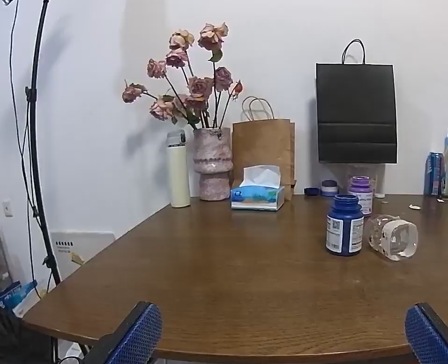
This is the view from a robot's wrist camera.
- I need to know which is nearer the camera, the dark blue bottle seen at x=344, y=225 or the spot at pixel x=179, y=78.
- the dark blue bottle seen at x=344, y=225
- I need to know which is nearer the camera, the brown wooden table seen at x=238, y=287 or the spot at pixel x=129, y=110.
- the brown wooden table seen at x=238, y=287
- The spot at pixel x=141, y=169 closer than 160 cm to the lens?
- yes
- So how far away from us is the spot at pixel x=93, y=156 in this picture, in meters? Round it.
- 1.16 m
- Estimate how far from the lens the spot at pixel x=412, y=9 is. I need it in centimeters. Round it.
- 80 cm
